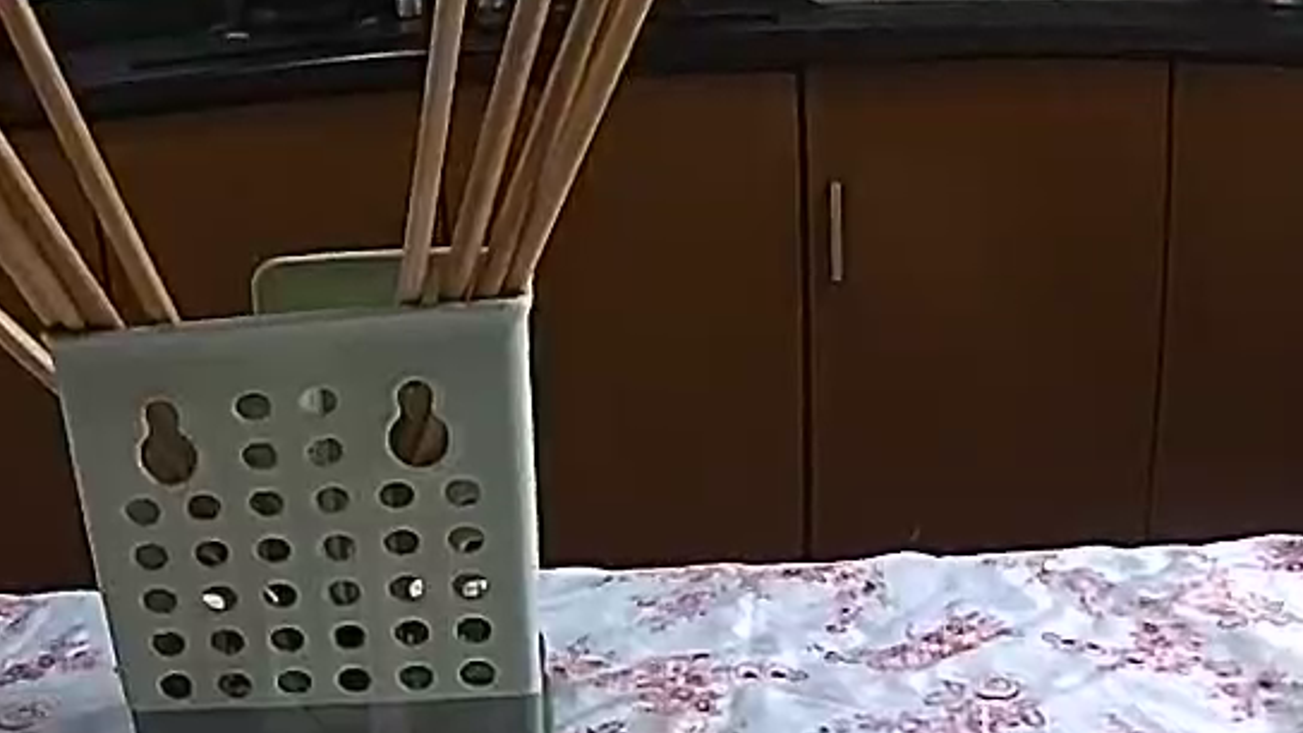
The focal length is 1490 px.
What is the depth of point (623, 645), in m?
0.502
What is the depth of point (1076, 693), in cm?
45.1
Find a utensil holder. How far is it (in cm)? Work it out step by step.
Location: (310, 518)
Edges: (88, 531), (535, 505)
Size in pixels = √((535 - 88)² + (531 - 505)²) = 448 px
True size ≈ 12.7 cm
Depth = focal length · true size / size in pixels = 1490 · 12.7 / 448 = 42.2 cm
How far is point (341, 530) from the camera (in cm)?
40.6
